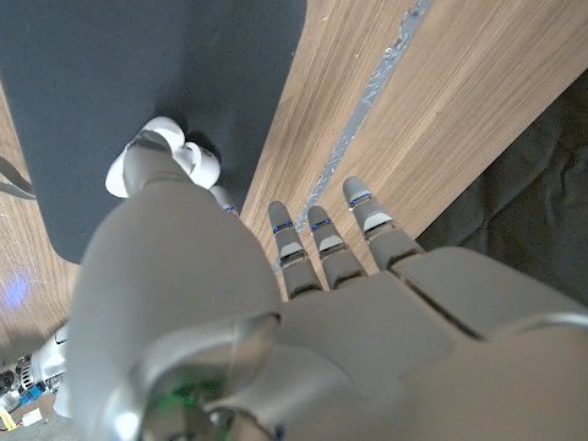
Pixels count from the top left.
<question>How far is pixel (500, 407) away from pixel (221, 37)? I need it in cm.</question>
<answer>16.0</answer>
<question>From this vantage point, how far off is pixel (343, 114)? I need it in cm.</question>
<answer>29.1</answer>
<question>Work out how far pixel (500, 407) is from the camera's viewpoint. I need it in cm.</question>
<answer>5.2</answer>
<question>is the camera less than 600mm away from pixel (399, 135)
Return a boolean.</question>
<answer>true</answer>
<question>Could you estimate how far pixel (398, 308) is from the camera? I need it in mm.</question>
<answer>68</answer>
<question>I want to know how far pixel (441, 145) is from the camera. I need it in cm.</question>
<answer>38.1</answer>
